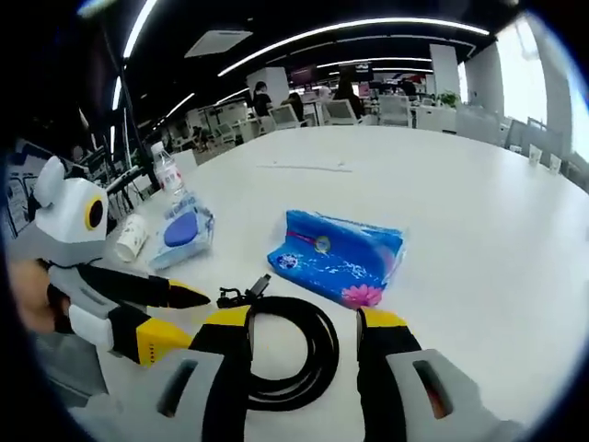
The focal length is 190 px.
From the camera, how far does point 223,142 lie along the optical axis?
449.1 centimetres

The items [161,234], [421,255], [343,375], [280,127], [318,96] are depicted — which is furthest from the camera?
[318,96]

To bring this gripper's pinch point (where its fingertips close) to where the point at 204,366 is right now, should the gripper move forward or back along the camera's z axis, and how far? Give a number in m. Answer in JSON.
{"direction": "back", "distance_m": 0.080}

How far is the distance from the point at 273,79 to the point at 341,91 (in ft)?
12.486

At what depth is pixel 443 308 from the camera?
12.7 cm

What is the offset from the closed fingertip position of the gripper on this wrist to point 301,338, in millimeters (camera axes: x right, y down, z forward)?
(-12, 39, 13)

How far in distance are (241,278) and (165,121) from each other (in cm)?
635.1

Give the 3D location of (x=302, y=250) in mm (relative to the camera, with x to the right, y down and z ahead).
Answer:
(0, 30, 214)

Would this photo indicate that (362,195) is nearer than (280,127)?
Yes

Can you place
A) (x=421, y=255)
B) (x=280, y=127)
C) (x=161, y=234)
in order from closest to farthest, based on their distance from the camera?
(x=421, y=255)
(x=161, y=234)
(x=280, y=127)

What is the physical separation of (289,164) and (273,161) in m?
0.077

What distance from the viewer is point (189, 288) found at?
0.526 ft

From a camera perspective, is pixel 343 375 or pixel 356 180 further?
pixel 356 180

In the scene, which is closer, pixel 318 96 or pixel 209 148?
pixel 318 96

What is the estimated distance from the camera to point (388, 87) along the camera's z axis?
3.814 metres

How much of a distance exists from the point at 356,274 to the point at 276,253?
0.298ft

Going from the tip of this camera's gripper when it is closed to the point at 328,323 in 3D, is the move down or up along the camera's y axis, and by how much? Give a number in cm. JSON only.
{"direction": "down", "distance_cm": 2.5}

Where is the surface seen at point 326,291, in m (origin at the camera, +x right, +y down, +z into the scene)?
(0.021, 0.061, 0.168)

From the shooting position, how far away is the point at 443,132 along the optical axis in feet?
6.662

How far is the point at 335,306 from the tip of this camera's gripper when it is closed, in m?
0.041

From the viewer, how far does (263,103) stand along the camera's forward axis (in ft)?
9.618

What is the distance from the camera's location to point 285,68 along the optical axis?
4557 millimetres

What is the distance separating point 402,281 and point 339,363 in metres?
0.097

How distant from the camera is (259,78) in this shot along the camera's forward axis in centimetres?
453.9

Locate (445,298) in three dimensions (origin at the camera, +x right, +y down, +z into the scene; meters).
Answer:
(0.132, 0.069, 0.133)

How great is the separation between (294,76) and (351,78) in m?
1.077

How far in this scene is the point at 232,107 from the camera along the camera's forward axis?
475.8cm
